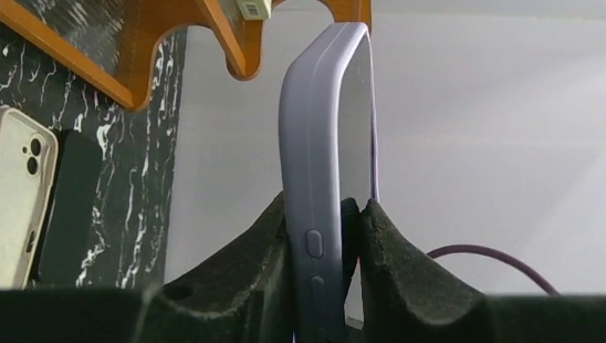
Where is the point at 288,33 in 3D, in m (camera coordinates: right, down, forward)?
(-0.027, -0.253, 0.872)

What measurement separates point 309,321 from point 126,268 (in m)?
0.587

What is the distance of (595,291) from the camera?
0.729 metres

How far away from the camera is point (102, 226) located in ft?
1.875

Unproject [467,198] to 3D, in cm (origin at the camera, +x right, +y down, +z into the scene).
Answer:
(27.5, 4.5, 78.6)

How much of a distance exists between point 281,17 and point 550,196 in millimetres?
568

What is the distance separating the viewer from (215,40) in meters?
0.879

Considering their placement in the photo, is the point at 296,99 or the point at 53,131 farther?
the point at 53,131

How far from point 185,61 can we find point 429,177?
0.465m

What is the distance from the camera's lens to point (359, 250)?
0.410 feet

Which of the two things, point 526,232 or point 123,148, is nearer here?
point 123,148

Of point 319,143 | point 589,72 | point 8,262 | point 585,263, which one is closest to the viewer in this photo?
point 319,143

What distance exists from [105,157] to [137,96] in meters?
0.081

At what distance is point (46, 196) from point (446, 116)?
61.6 cm

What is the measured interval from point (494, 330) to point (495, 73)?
86.8cm

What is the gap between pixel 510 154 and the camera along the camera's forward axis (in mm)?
791

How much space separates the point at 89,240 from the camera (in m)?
0.544

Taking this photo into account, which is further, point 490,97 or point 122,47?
point 490,97

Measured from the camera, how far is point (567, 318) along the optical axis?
3.3 cm

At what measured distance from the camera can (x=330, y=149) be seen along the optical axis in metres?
0.093

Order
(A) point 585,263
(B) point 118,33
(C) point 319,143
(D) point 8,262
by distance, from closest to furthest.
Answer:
(C) point 319,143 → (D) point 8,262 → (B) point 118,33 → (A) point 585,263

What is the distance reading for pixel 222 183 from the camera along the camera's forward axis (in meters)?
0.833

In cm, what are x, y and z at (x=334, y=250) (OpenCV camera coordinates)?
(0.7, 1.6, 9.9)
